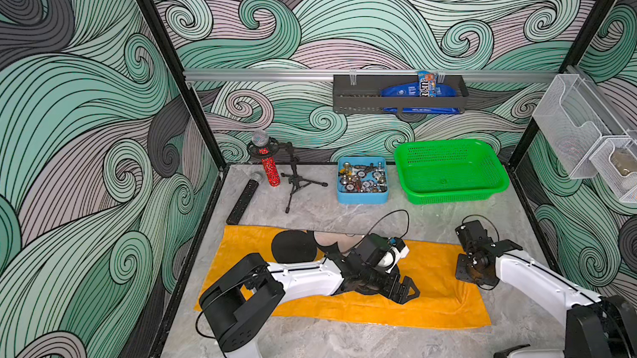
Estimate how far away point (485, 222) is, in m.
1.06
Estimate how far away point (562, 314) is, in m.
0.47
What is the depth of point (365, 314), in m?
0.85
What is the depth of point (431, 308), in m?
0.86
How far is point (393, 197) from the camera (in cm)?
113.3
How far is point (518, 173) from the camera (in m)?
1.26
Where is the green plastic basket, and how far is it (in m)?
(468, 171), 1.205 m
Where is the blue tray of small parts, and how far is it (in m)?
(363, 180), 1.176 m
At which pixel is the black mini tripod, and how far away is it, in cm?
(296, 181), 109.3 cm
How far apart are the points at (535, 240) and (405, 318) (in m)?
0.52
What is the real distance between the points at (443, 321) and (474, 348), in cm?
9.6
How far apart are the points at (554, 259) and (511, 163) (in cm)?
41.2
